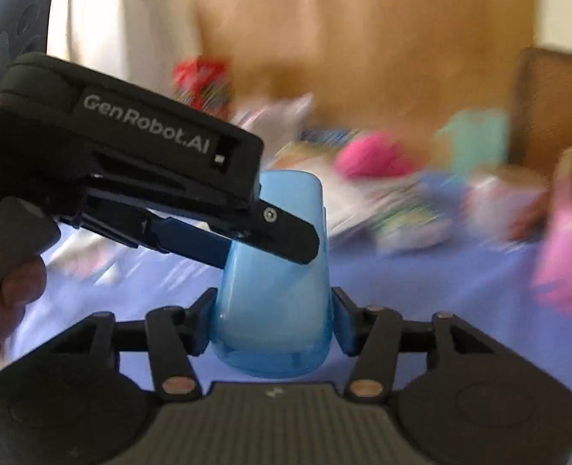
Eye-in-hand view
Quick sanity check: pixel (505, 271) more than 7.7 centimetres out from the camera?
yes

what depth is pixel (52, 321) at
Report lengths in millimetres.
181

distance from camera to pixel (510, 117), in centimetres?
35

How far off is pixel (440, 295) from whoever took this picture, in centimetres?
19

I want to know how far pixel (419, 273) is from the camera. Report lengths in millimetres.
213

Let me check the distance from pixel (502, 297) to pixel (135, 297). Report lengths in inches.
10

